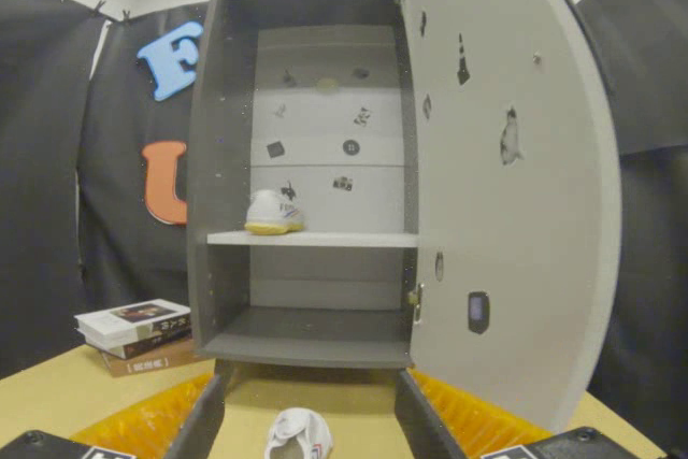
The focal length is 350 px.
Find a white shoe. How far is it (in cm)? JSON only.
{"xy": [271, 217], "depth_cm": 53.4}
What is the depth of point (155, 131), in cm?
100.7
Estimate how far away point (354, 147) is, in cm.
76.2
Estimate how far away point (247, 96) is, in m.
0.722
